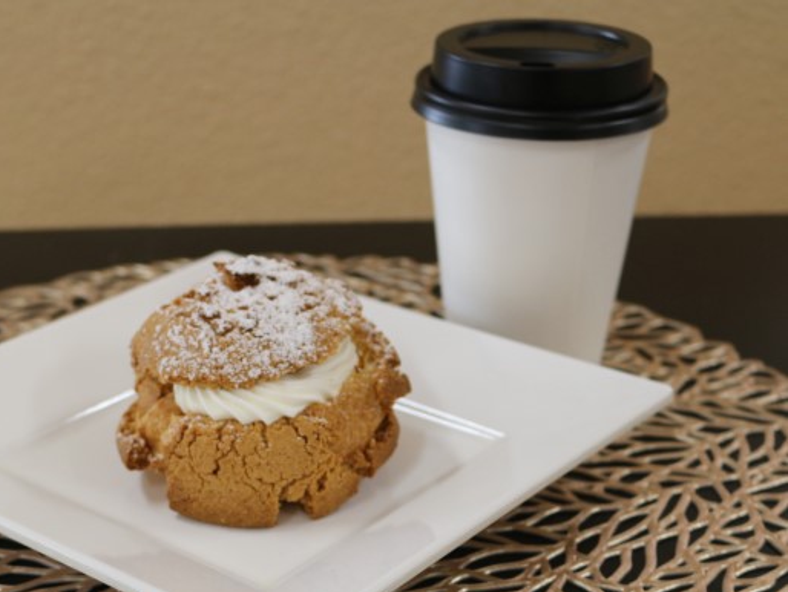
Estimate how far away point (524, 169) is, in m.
0.449
